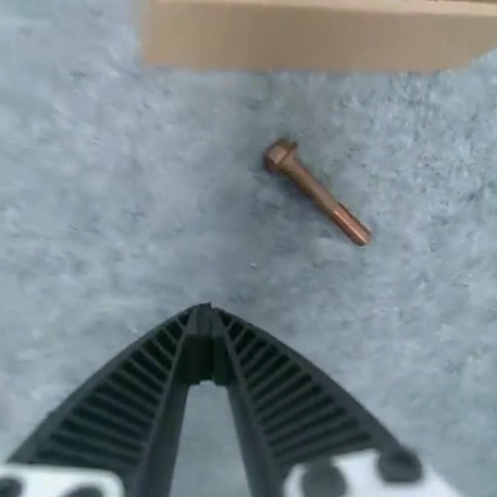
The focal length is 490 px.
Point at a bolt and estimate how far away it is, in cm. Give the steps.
Pixel: (318, 193)
Edges: (271, 145), (368, 243)
Span in pixels = √((368 - 271)² + (243 - 145)²) = 138 px
Actual span ≈ 7.6 cm
Depth = focal length × actual span / span in pixels = 490 × 7.6 / 138 = 27.0 cm
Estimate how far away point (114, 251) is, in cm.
24.1
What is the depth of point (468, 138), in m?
0.299
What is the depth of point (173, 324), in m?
0.121
